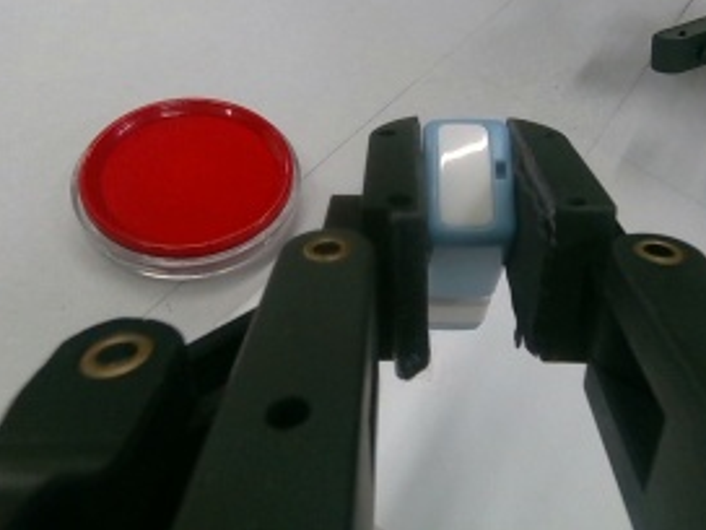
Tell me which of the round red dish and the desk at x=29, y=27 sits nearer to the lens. round red dish
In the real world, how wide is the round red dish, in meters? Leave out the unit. 0.074
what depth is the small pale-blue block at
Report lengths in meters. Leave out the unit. 0.101
